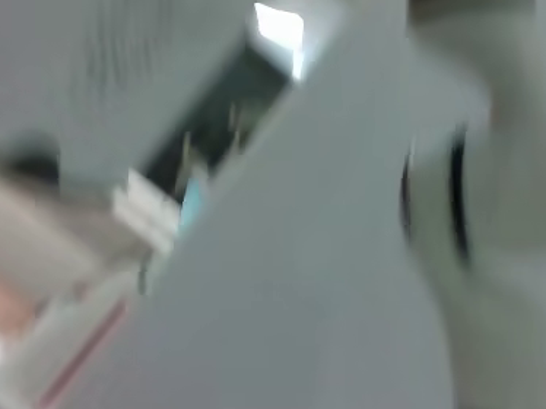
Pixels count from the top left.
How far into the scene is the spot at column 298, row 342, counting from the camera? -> 81.3 centimeters
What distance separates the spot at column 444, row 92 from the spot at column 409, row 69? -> 4.0 centimeters
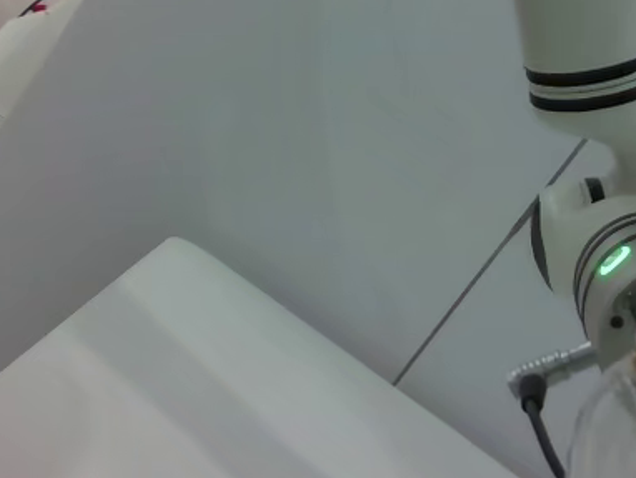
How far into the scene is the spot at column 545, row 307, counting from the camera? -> 79.4 centimeters
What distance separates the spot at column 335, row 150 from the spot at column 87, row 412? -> 34.4 centimeters
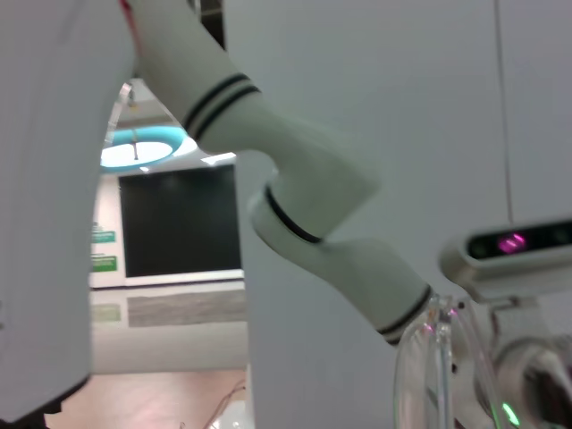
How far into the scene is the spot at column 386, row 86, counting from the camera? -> 75.0 centimeters
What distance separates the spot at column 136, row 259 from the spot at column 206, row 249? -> 56.2 centimeters
